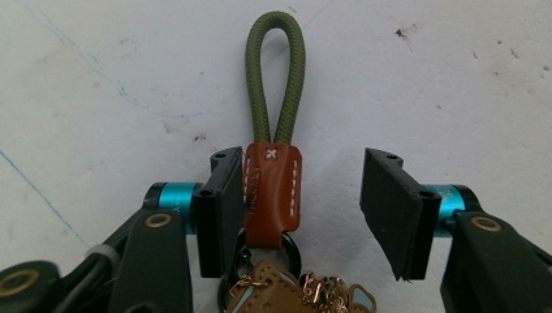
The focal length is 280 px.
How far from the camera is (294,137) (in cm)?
12.6

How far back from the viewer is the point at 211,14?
0.147 meters

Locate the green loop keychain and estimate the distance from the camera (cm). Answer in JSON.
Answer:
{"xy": [274, 176], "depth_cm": 10.6}

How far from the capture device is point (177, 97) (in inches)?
5.15

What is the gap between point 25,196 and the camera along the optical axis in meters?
0.114

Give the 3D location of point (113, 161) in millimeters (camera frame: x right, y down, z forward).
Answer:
(-69, 2, 120)

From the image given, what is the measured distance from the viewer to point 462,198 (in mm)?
75

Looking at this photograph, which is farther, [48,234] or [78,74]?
[78,74]

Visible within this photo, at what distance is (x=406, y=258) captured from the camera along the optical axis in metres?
0.071

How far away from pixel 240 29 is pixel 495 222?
5.21 inches

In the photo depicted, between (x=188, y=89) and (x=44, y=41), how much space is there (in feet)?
0.256

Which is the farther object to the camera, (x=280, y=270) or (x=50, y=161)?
(x=50, y=161)

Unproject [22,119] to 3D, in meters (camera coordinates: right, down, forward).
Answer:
(-0.113, -0.016, 0.125)

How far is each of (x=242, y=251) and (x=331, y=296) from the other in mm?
35

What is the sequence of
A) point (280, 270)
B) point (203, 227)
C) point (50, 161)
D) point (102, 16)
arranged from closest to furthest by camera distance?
point (203, 227) → point (280, 270) → point (50, 161) → point (102, 16)

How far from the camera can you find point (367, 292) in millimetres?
106

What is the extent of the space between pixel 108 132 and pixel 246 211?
74mm

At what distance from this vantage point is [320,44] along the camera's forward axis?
14.3 cm
